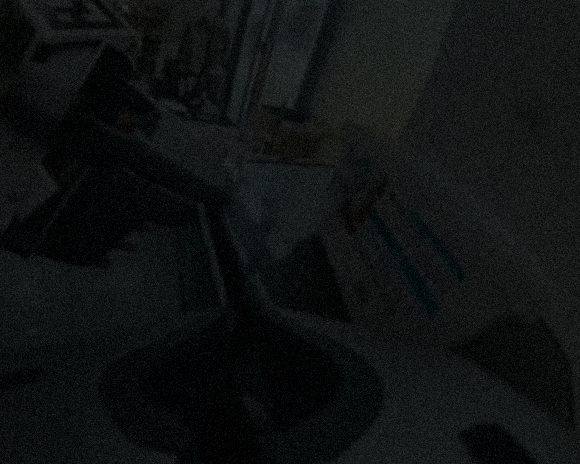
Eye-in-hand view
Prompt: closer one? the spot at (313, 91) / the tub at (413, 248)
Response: From the camera's viewpoint, the closer of the spot at (313, 91) and the tub at (413, 248) is the tub at (413, 248).

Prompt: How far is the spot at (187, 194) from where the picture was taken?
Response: The z-distance from the camera to the spot at (187, 194) is 10.8 cm.

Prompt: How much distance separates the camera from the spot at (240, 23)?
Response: The distance from the camera to the spot at (240, 23) comes out to 185.6 cm.

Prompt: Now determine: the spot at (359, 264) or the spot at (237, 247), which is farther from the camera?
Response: Comparing how far the spot at (359, 264) and the spot at (237, 247) are from the camera, the farther is the spot at (237, 247).

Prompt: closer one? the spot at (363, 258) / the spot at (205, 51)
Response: Of the spot at (363, 258) and the spot at (205, 51), the lower depth value goes to the spot at (363, 258).

